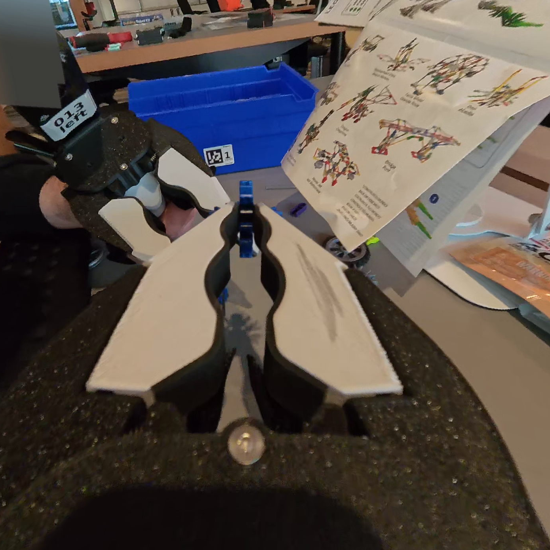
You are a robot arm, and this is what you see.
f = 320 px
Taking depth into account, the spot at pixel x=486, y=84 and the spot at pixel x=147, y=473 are 243 millimetres apart.
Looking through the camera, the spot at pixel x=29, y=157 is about 304 millimetres away.
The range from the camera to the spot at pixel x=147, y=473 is 50 millimetres.
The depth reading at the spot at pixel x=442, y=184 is 229 millimetres.
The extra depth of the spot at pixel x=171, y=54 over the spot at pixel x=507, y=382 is 436 millimetres.
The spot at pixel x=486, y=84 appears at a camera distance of 186 millimetres.
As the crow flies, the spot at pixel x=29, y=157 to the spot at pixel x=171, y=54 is 532 millimetres.
